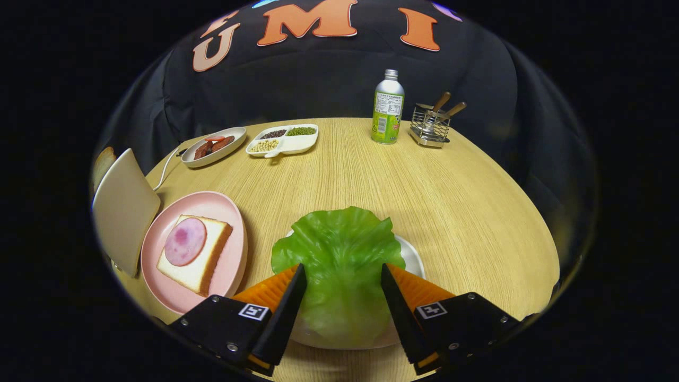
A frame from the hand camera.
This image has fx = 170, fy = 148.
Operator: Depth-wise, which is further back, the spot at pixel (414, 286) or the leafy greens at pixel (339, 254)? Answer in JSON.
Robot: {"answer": "leafy greens at pixel (339, 254)"}
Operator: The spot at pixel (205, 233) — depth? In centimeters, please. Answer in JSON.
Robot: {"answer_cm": 15.0}
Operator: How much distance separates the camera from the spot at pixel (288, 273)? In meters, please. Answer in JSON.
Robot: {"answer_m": 0.123}
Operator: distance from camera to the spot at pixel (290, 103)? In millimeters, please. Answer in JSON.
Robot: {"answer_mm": 540}
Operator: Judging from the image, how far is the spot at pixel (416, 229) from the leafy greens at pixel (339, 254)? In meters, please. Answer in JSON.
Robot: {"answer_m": 0.100}
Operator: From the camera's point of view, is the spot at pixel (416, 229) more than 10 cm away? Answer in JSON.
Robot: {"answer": true}
